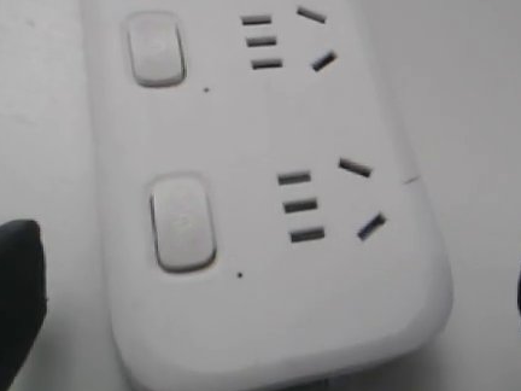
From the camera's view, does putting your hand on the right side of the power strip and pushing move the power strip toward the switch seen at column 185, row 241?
Yes.

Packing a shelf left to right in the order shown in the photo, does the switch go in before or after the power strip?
Before.

